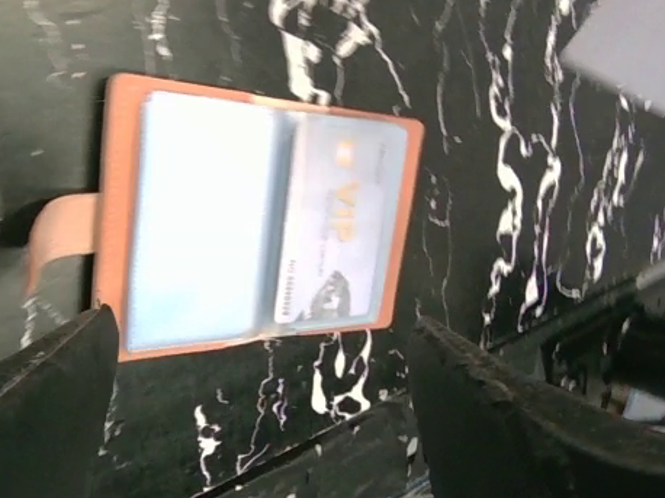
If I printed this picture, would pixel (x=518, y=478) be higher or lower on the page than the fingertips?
lower
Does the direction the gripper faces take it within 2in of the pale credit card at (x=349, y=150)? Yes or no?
no
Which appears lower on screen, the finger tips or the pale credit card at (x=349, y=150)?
the finger tips
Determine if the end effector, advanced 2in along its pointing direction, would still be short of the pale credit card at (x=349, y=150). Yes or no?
yes
